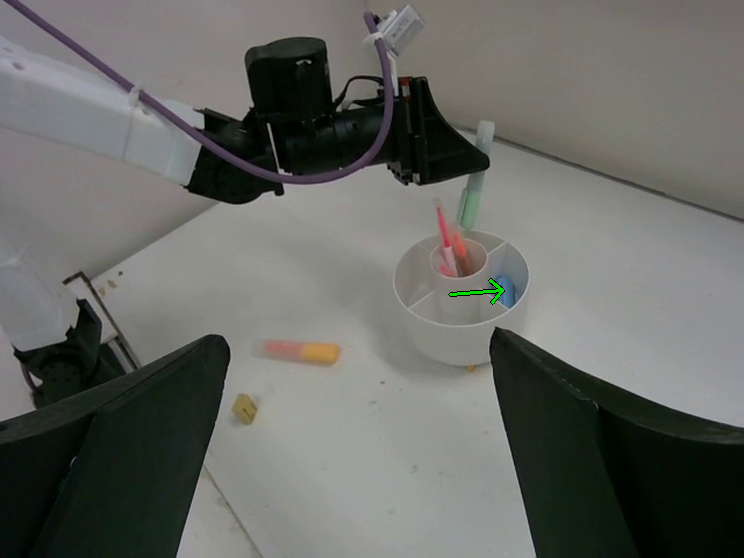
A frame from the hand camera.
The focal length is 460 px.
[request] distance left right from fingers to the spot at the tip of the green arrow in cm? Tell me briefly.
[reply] That's 15.1cm right.
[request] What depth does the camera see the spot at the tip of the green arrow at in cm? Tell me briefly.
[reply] About 51.7cm.
